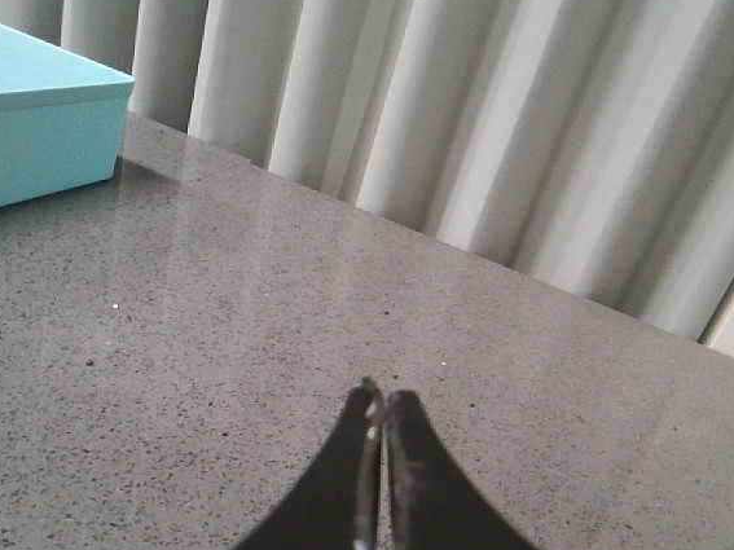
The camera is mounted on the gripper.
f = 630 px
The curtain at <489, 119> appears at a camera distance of sixty-seven centimetres.
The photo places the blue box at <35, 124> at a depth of fifty-two centimetres.
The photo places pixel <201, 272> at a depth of fifty-three centimetres.
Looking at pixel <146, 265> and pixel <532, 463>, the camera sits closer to pixel <532, 463>.
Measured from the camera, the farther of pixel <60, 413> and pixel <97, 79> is pixel <97, 79>.
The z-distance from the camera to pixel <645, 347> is sixty-two centimetres.
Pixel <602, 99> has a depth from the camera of sixty-four centimetres.
